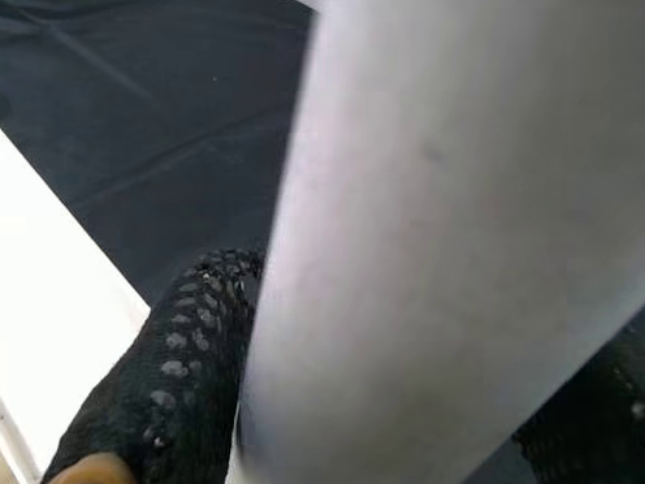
Under 9 centimetres from the camera, the point at 194,345? -> yes
Under 3 centimetres from the camera, the point at 433,195? -> no
Under 4 centimetres from the camera, the point at 337,418? -> no
Under 4 centimetres from the camera, the point at 160,337? -> no
